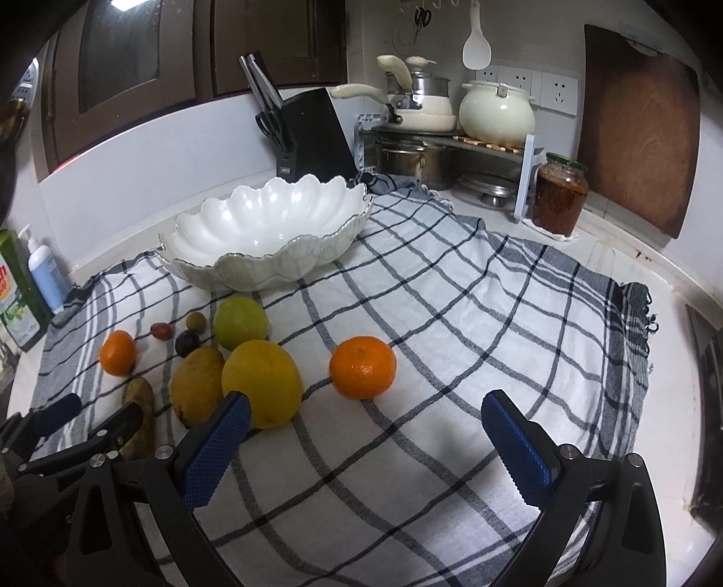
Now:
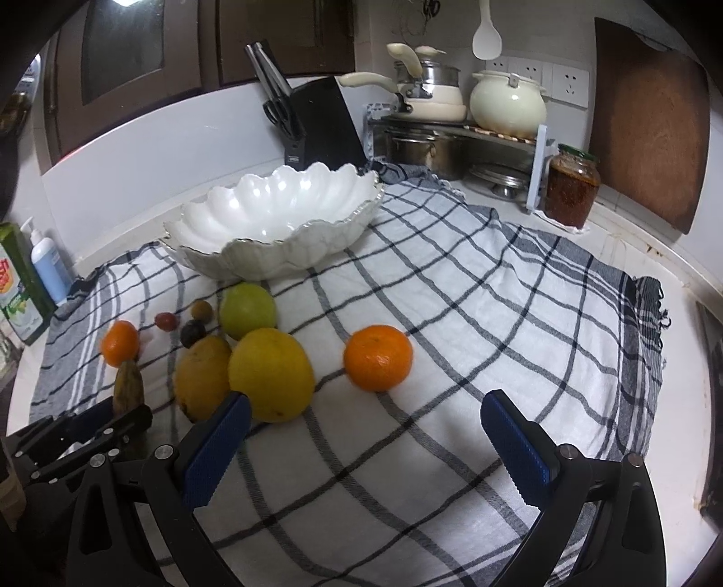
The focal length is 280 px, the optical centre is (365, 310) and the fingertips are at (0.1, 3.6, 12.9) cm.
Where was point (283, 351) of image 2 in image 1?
[273, 360]
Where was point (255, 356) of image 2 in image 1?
[247, 366]
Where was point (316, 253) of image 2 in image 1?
[306, 265]
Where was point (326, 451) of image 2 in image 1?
[314, 455]
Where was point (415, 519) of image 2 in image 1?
[399, 521]
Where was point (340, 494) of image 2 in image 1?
[327, 496]
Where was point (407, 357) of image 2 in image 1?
[391, 367]
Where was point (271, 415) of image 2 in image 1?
[262, 422]
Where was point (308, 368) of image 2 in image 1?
[297, 377]
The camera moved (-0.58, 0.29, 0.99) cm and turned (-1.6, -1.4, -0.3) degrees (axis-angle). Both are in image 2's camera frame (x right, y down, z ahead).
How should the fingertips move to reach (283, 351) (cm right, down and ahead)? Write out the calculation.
Match in image 1: (273, 360)
Lens distortion: small
Corrected for the turn = (273, 360) rotated by (1.6, 1.4, 0.3) degrees = (281, 351)
Parallax in x = 281 - 283 = -2 px, too small to triangulate
Estimated depth: about 15.4 cm
Right of the camera: about -4.7 cm
Down from the camera: about 2.3 cm
From the fingertips = (right, down, depth) - fingertips = (-4.7, 2.3, 15.4) - (0.1, 3.6, 12.9) = (-4.8, -1.3, 2.5) cm
Would the fingertips close on that exact spot? no
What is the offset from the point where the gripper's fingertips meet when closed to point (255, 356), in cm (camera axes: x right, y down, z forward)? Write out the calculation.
Match in image 1: (247, 366)
Lens distortion: small
Corrected for the turn = (247, 366) rotated by (1.6, 1.4, 0.3) degrees = (255, 357)
Parallax in y = 357 - 356 = 1 px, too small to triangulate
Estimated depth: about 14.9 cm
Right of the camera: about -6.2 cm
Down from the camera: about 2.6 cm
From the fingertips = (right, down, depth) - fingertips = (-6.2, 2.6, 14.9) - (0.1, 3.6, 12.9) = (-6.3, -1.0, 2.0) cm
Would the fingertips close on that exact spot? no
